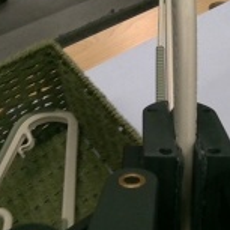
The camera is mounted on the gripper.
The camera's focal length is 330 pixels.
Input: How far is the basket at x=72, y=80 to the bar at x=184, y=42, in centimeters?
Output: 25.1
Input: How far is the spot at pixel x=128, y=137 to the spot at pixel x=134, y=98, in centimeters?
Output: 18.5
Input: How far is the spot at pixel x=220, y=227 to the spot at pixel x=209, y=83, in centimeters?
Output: 38.5
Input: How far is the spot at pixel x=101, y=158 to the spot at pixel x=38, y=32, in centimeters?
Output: 138.4
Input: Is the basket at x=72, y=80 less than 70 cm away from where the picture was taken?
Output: yes
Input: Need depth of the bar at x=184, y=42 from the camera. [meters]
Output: 0.081
